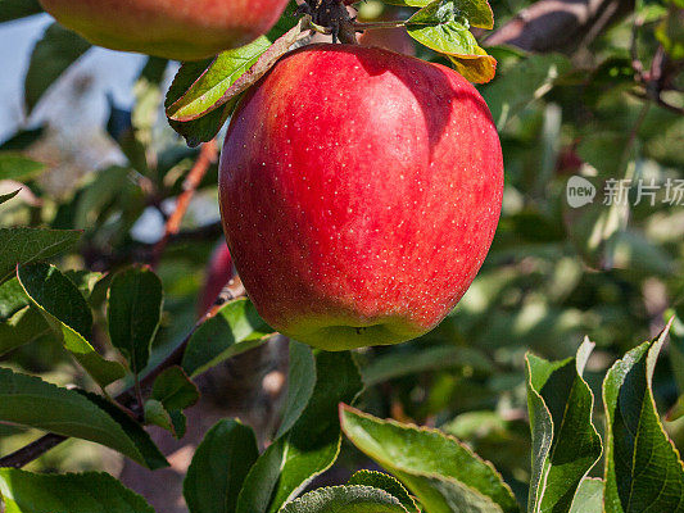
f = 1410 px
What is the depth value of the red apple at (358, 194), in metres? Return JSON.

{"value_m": 0.357}

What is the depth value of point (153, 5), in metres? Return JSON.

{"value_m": 0.312}

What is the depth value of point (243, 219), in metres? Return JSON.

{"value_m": 0.366}

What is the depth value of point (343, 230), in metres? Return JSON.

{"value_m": 0.357}

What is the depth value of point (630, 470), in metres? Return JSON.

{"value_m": 0.351}

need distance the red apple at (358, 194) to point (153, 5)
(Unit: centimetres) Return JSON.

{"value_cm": 7.6}

